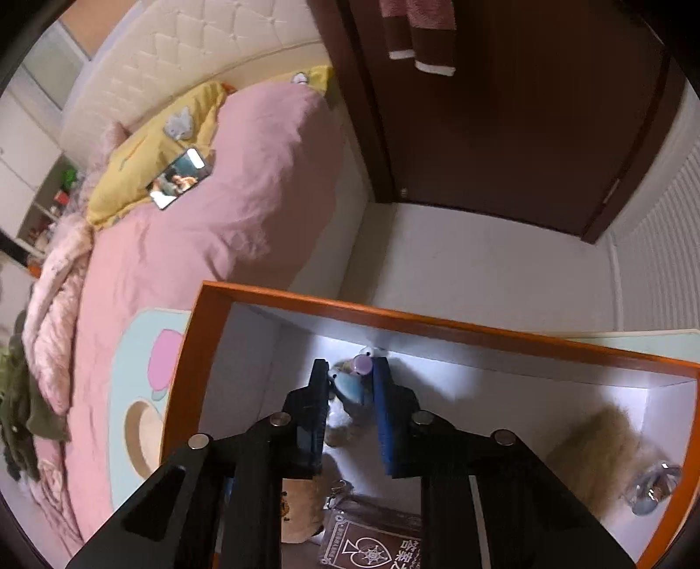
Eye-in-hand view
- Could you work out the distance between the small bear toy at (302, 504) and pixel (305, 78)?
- 0.671 m
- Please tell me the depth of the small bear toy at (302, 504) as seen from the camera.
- 0.100 m
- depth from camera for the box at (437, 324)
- 0.077 m
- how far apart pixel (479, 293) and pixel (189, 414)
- 0.755 m
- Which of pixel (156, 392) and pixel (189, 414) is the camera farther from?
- pixel (156, 392)
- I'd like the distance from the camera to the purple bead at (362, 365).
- 0.113 m
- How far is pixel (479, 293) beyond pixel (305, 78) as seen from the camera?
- 0.268 m
